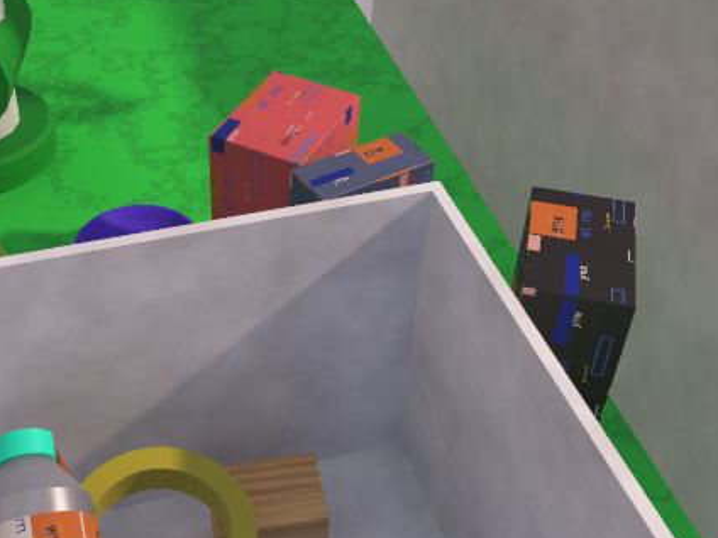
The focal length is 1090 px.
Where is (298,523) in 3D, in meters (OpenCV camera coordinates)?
(-0.034, 0.144, 0.618)

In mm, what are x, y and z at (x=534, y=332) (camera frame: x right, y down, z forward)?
(84, 30, 523)

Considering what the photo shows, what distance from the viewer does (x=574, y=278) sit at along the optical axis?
0.620 metres

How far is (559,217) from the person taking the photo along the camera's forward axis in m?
0.660

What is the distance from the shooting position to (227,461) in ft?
2.283

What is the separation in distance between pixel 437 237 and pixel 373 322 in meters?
0.079

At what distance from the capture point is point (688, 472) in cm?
118.5

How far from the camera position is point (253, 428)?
68.3cm

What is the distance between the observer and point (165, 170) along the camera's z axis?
0.960 metres

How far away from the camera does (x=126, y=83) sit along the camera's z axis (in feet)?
3.472

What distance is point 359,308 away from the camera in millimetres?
644

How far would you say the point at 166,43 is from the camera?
1119 mm

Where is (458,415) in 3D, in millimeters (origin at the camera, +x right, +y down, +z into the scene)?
(57, 84, 627)
